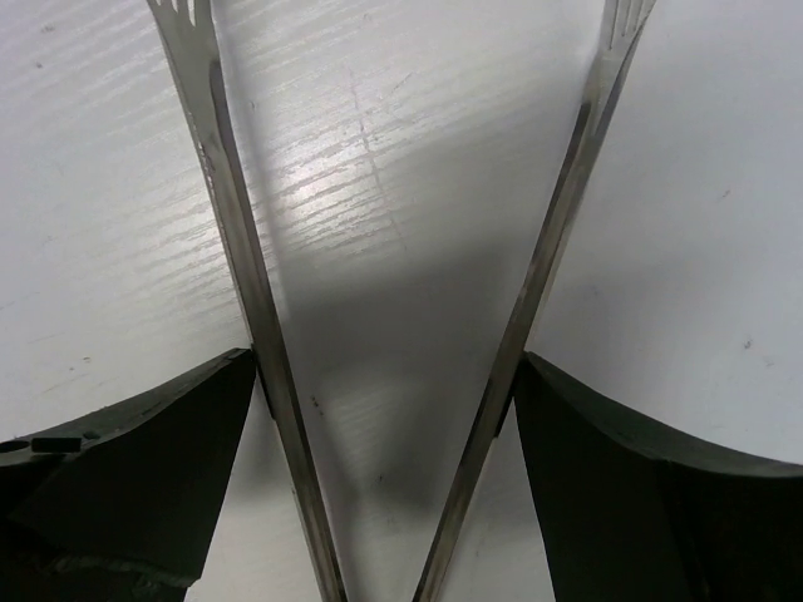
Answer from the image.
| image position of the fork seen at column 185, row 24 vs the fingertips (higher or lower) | Higher. |
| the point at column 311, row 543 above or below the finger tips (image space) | Below. |
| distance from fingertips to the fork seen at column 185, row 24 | 10.8 centimeters. |
